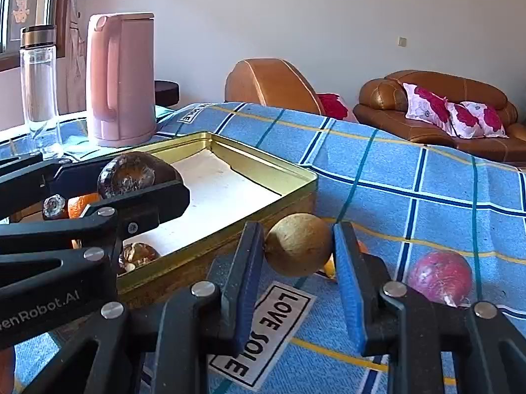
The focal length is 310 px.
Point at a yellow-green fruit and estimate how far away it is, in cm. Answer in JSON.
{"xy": [298, 245], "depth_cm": 11.2}
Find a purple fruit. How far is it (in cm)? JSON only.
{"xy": [439, 275], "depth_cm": 19.0}
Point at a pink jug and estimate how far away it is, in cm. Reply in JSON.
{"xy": [122, 118], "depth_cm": 44.5}
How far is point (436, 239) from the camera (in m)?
0.29
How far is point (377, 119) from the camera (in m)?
2.35
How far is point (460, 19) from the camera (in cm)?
272.6
